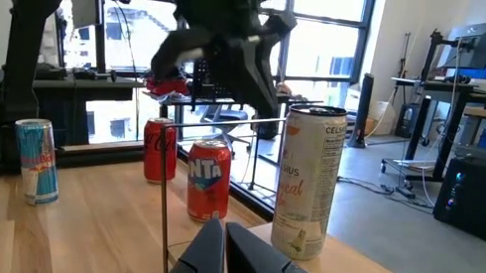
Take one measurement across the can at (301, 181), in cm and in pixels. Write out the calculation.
Physical size: about 5.4 cm
Edge pixels: (279, 178), (334, 186)
Size in pixels = sqrt((334 - 279)^2 + (186 - 178)^2) = 56 px
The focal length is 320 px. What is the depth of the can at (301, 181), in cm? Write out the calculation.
Depth = focal length * physical size / size in pixels = 320 * 5.4 / 56 = 30.9 cm
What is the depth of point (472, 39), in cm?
298.7
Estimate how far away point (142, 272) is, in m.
0.386
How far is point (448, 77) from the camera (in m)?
3.128
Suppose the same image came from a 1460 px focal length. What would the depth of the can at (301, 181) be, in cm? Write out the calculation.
Depth = focal length * physical size / size in pixels = 1460 * 5.4 / 56 = 140.8 cm
